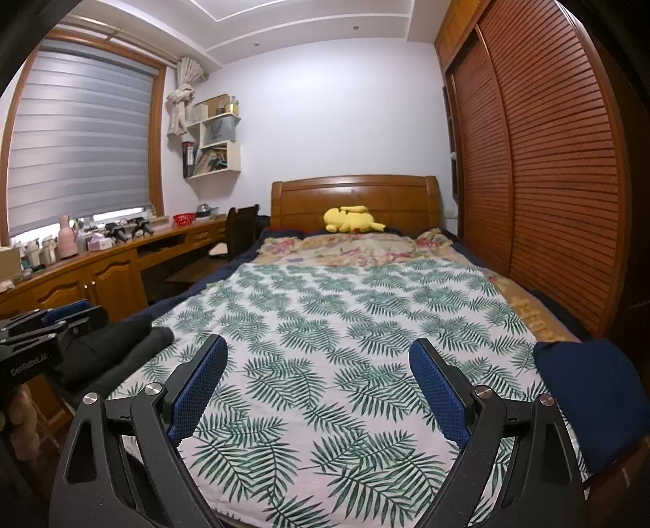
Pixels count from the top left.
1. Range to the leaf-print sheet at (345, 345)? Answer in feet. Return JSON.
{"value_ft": 2.0}
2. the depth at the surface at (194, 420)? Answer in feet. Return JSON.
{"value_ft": 0.2}
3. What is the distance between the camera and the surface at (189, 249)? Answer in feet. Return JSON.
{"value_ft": 5.6}
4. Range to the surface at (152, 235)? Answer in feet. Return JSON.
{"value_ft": 4.7}
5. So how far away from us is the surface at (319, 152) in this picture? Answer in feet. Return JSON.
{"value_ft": 6.8}
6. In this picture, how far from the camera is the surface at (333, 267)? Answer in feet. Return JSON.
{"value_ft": 4.3}
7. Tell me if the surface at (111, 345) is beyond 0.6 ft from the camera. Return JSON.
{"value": true}
